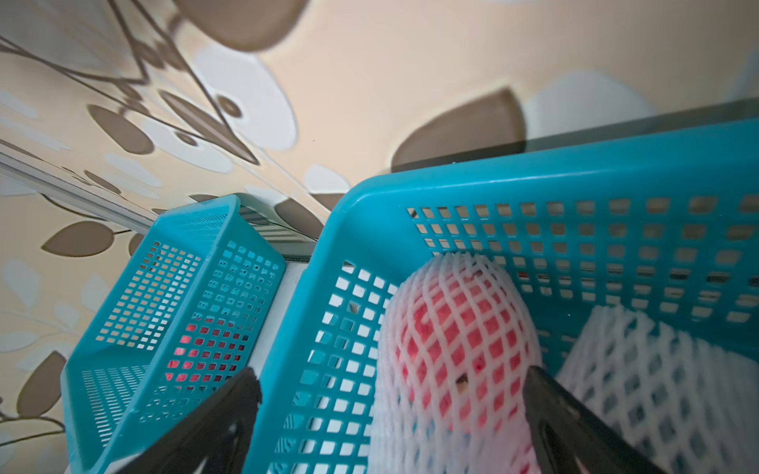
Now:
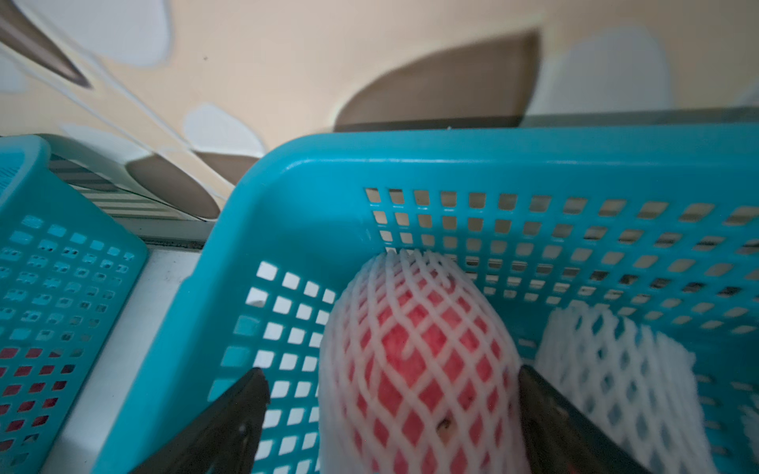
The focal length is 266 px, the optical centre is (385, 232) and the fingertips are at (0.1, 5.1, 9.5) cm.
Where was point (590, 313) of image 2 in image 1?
[625, 315]
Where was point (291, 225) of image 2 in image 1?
[364, 238]
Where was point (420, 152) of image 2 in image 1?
[437, 181]
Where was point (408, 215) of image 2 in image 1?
[439, 226]
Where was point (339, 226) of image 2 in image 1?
[398, 237]
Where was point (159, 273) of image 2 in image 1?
[292, 279]
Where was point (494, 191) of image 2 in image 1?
[491, 203]
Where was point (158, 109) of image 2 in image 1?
[291, 171]
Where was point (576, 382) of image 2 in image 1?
[600, 380]
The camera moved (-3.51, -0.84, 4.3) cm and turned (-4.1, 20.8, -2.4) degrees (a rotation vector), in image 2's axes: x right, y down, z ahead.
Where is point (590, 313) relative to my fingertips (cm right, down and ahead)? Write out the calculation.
Same point in image 1: (625, 315)
Lens distortion: small
With the camera's turn undone = (625, 315) rotated by (4.1, -20.8, 2.4) degrees = (484, 286)
Shift in x = 484 - 590 = -106 px
Pixels from centre = 484 - 385 = 99 px
Depth = (focal length × move right - pixels from centre × move ahead) / shift = (266 × (-3.51) - 99 × 4.3) / (-106) = (-933.66 - 425.7) / (-106) = -1359.36 / (-106) = 12.8 cm
Right of the camera ≈ 9.9 cm
Down from the camera ≈ 3.7 cm
Offset = (right, down, depth) - fingertips = (9.9, 3.7, 12.8) - (0.1, 5.1, 9.5) = (9.8, -1.4, 3.3) cm
Between the fingers? no
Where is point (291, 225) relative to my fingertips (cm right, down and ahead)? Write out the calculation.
Same point in image 1: (364, 238)
Lens distortion: small
With the camera's turn undone = (364, 238) rotated by (4.1, -20.8, 2.4) degrees = (259, 215)
Shift in x = 259 - 291 = -32 px
Pixels from centre = 259 - 385 = -126 px
Depth = (focal length × move right - pixels from centre × move ahead) / shift = (266 × (-3.51) - (-126) × 4.3) / (-32) = (-933.66 - (-541.8)) / (-32) = -391.86 / (-32) = 12.2 cm
Right of the camera = (x - centre x) × depth / focal length = (291 - 385) × 12.2 / 266 = -4.3 cm
Down from the camera = (y - centre y) × depth / focal length = (225 - 232) × 12.2 / 266 = -0.3 cm
Offset = (right, down, depth) - fingertips = (-4.3, -0.3, 12.2) - (0.1, 5.1, 9.5) = (-4.4, -5.4, 2.7) cm
Between the fingers? no
